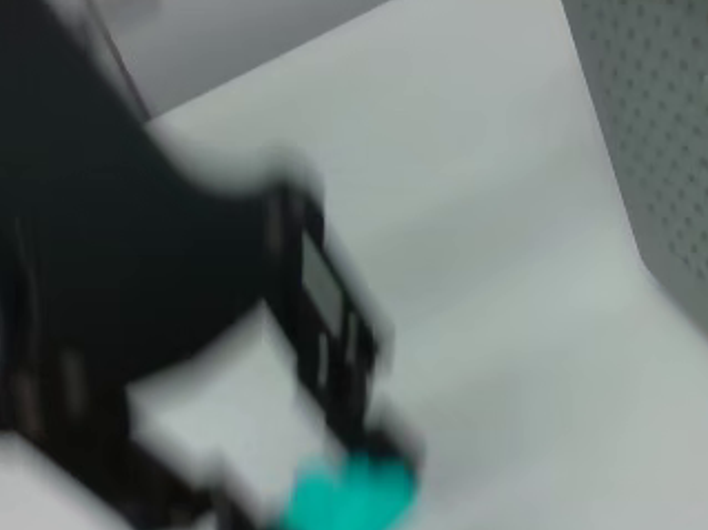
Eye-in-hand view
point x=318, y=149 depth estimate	66.1 cm
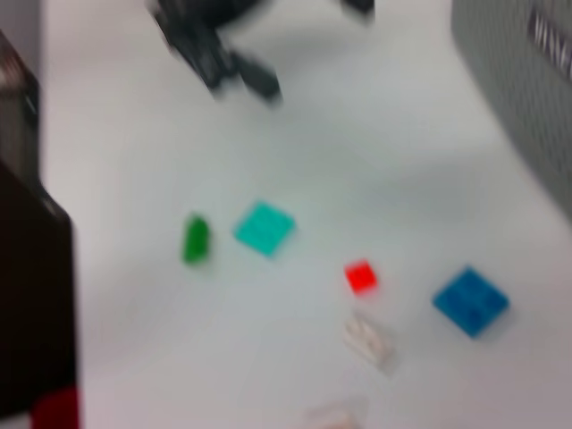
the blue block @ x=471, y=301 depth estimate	31.2 cm
